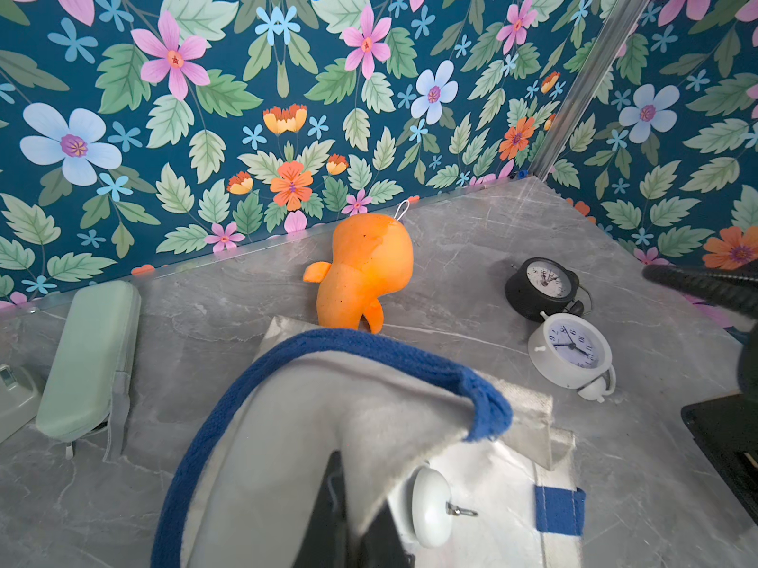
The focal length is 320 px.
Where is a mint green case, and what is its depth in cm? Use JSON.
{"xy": [95, 350], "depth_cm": 35.9}
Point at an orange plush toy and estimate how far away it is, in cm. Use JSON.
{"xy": [370, 269], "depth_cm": 41.1}
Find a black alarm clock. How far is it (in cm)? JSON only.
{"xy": [541, 288], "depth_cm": 45.8}
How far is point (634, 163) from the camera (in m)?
0.572
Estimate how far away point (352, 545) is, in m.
0.066
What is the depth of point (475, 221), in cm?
61.7
